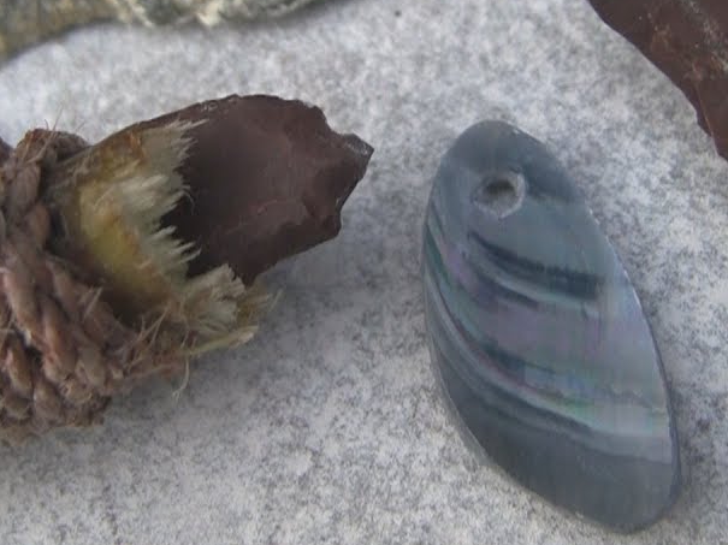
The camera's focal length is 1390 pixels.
Please verify whether the lens is less than 220mm from the abalone shell pendant. Write 1 for yes and 0 for no.
1
Camera distance of the point at (101, 67)? Give it in mm.
171
How far does the camera sit from the point at (703, 3)? Give it in mm.
153
What's the length of the vector from the point at (703, 3) to the abalone shell pendant seen at (544, 335)? Give it in mm.
41
How far is the point at (504, 170) from where the picture was taken? Give it in mm.
151
Where along the depth axis is the point at (146, 70), counting from the camera? Give it in mm.
170
